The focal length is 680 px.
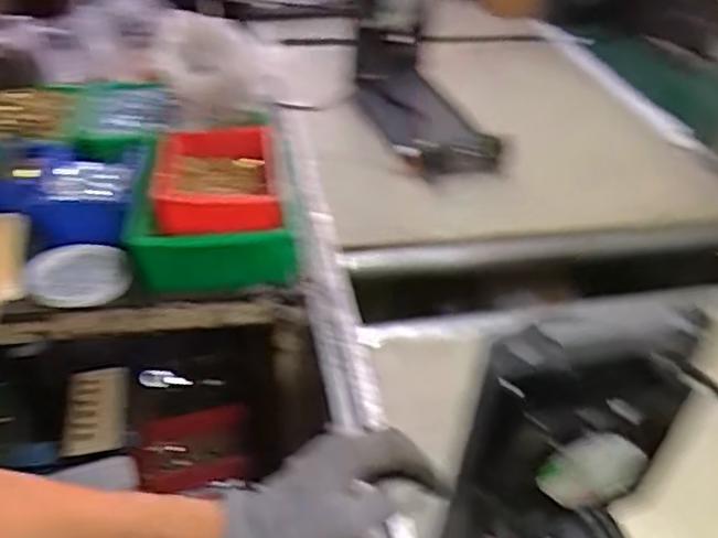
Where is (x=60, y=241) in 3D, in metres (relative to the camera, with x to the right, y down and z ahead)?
(-0.346, -0.031, 0.794)

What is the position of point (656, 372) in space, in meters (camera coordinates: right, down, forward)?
(0.180, 0.062, 0.414)

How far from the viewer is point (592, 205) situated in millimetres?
942

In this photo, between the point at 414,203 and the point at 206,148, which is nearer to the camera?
the point at 206,148

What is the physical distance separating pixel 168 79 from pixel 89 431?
1.719ft

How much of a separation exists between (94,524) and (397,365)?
0.35 m

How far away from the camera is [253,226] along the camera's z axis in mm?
735

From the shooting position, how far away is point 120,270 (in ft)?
2.51

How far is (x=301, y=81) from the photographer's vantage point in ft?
3.92

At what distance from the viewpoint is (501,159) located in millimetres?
1025

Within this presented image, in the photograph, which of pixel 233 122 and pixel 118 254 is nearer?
pixel 118 254

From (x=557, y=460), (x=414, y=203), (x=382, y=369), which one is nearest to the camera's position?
(x=557, y=460)

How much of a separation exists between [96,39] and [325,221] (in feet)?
1.70

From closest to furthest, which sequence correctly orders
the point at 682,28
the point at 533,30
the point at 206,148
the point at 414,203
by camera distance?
the point at 206,148, the point at 414,203, the point at 533,30, the point at 682,28

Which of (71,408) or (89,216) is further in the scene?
(71,408)

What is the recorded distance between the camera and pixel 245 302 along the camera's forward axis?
75.2 cm

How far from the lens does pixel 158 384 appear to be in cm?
108.3

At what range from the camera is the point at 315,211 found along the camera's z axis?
2.995ft

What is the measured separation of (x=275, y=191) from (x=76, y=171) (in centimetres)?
27.0

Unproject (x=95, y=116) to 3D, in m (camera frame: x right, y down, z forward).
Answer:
(-0.356, -0.206, 0.925)

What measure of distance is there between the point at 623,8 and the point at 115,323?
59.18 inches

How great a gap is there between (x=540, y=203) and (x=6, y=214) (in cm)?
69.1

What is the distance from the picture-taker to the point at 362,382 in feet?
2.26
